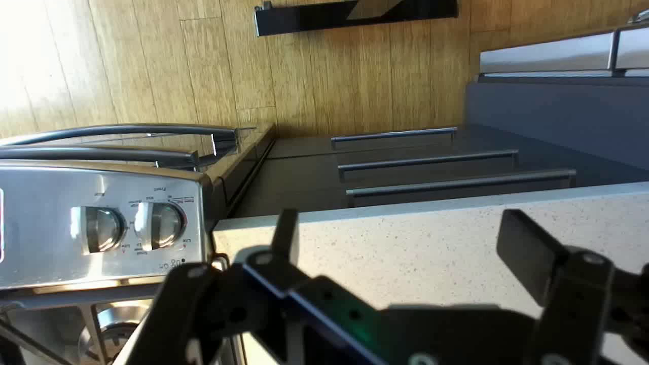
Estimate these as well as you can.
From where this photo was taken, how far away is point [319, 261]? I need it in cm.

Maybe 46.6 centimetres.

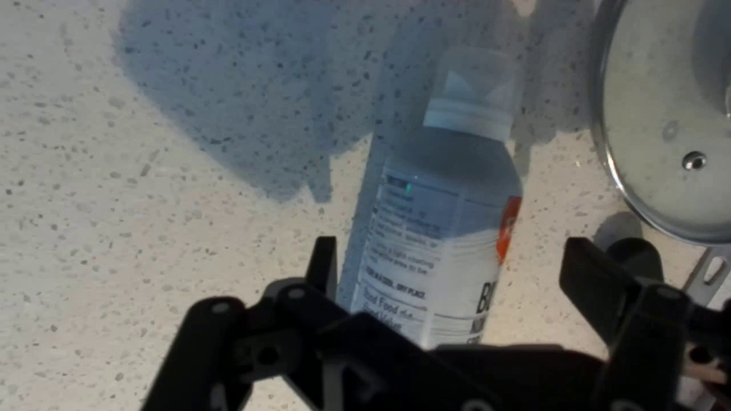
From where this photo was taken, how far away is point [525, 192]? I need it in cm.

Maybe 21.3 centimetres.

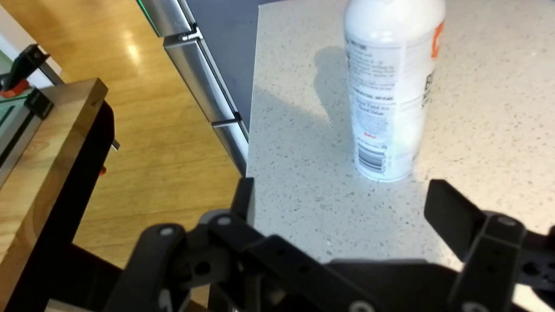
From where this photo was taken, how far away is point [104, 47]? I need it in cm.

Maybe 235.9 centimetres.

